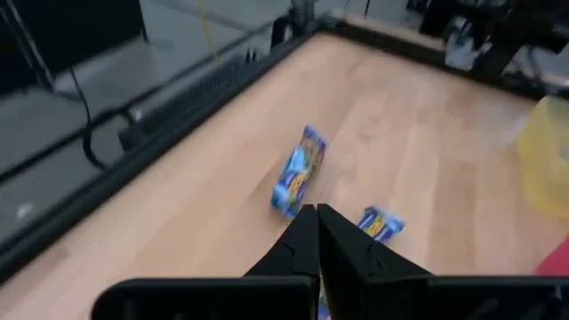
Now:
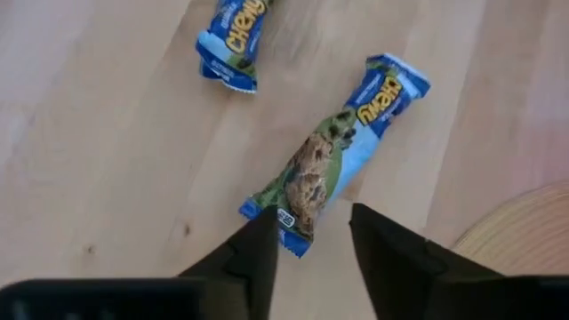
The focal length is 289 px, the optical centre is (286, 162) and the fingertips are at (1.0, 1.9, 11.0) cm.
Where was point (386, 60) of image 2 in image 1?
[375, 209]
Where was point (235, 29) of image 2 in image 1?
[292, 186]
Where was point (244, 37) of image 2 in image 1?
[296, 190]
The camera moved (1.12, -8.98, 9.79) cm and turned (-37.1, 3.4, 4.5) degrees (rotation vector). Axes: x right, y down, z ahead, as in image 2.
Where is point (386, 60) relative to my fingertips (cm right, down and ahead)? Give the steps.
In image 1: (375, 209)
Lens distortion: small
Corrected for the turn = (375, 209) rotated by (37.1, -3.4, -4.5) degrees = (361, 2)
Parallax in y = 2 - 60 = -58 px
Pixels from centre = 2 - 162 = -160 px
Depth = (focal length × move down - pixels from centre × move ahead) / parallax = (289 × (-8.98) - (-160) × 9.79) / (-58) = (-2595.22 - (-1566.4)) / (-58) = -1028.82 / (-58) = 17.7 cm
Right of the camera = (x - centre x) × depth / focal length = (386 - 286) × 17.7 / 289 = 6.1 cm
Down from the camera = (y - centre y) × depth / focal length = (60 - 162) × 17.7 / 289 = -6.2 cm
Offset = (right, down, depth) - fingertips = (6.1, -6.2, 17.7) - (1.0, 1.9, 11.0) = (5.1, -8.1, 6.7) cm
Between the fingers? no
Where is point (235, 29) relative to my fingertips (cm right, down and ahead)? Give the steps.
In image 1: (292, 186)
Lens distortion: small
Corrected for the turn = (292, 186) rotated by (37.1, -3.4, -4.5) degrees = (267, -21)
Parallax in y = -21 - 29 = -50 px
Pixels from centre = -21 - 162 = -183 px
Depth = (focal length × move down - pixels from centre × move ahead) / parallax = (289 × (-8.98) - (-183) × 9.79) / (-50) = (-2595.22 - (-1791.57)) / (-50) = -803.65 / (-50) = 16.1 cm
Right of the camera = (x - centre x) × depth / focal length = (235 - 286) × 16.1 / 289 = -2.8 cm
Down from the camera = (y - centre y) × depth / focal length = (29 - 162) × 16.1 / 289 = -7.4 cm
Offset = (right, down, depth) - fingertips = (-2.8, -7.4, 16.1) - (1.0, 1.9, 11.0) = (-3.8, -9.3, 5.1) cm
Between the fingers? no
